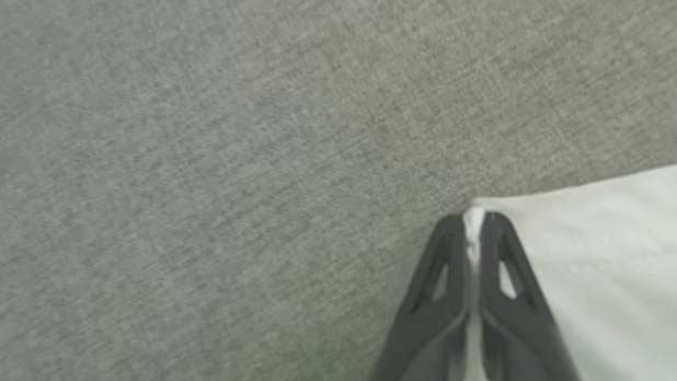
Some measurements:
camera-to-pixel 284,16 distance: 0.105 m
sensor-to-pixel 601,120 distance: 0.087 m
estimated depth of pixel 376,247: 0.094 m
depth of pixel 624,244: 0.087 m
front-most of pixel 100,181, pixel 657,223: pixel 657,223
